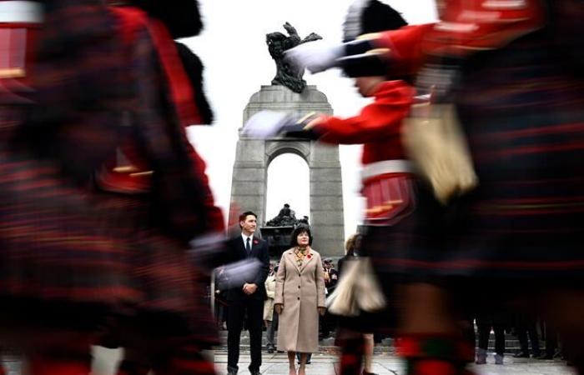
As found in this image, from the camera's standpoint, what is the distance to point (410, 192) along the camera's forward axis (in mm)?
2781

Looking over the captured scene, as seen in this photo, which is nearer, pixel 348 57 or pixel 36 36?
pixel 36 36

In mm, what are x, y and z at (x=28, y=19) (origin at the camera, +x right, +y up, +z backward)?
(-689, 440, -2004)

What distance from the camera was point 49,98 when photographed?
1937 mm

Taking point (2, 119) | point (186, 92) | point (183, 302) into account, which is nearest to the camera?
point (2, 119)

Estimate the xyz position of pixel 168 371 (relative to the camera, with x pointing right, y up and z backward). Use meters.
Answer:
(-0.39, -0.58, -2.41)

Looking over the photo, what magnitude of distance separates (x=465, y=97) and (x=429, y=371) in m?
0.75

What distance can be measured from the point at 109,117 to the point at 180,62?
35.3 inches

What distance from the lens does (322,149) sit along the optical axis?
1014 inches

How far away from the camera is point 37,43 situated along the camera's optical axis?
1.99m

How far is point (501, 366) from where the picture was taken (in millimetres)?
11547

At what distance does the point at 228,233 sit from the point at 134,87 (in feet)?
3.46

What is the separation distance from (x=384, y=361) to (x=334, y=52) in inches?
417

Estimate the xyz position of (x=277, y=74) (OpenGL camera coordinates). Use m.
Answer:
(-0.52, 4.03, -27.28)

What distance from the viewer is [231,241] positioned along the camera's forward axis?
310 cm

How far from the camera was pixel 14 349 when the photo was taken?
190 centimetres

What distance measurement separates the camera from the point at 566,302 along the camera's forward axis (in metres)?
1.89

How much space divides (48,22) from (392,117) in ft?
4.92

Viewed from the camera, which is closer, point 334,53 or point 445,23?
point 445,23

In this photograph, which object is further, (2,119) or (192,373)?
(192,373)

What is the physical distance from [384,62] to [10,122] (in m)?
1.29

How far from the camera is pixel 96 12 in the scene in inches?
80.4

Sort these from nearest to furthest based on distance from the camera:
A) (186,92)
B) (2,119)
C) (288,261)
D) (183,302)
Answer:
(2,119) < (183,302) < (186,92) < (288,261)
